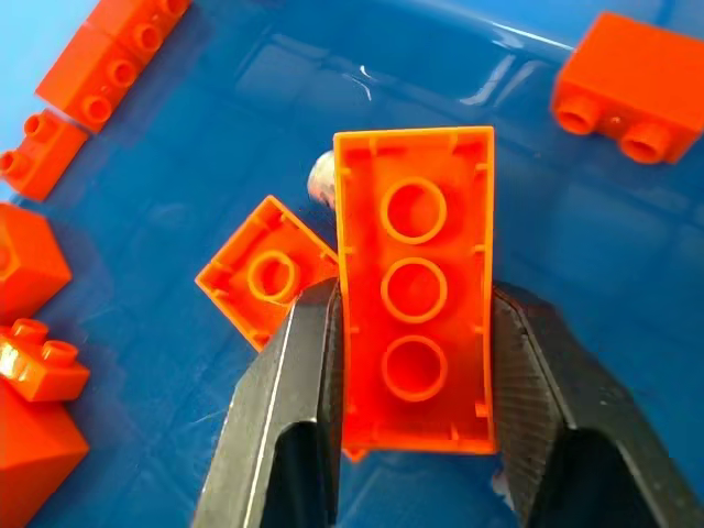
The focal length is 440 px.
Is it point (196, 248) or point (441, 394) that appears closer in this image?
point (441, 394)

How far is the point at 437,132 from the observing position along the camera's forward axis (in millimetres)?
88

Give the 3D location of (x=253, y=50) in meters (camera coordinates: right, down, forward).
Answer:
(-0.032, -0.072, 0.146)

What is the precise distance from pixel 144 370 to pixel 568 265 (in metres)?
0.116

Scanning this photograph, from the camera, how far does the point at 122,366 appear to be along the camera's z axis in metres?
0.127

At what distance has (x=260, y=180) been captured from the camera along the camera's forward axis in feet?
0.431

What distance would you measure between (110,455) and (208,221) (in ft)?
0.237

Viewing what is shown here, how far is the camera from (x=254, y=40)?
0.147 meters

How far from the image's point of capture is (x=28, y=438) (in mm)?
111

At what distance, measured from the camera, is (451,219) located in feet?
0.296

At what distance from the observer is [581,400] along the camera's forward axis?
0.061m

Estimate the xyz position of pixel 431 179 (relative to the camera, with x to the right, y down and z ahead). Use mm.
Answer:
(18, -17, 91)

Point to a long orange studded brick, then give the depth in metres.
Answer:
(416, 286), 0.091 metres

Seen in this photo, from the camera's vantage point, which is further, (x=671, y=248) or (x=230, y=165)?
(x=230, y=165)

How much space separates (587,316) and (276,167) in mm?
92

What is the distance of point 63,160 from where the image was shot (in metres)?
0.154

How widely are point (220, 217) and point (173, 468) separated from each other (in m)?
0.071
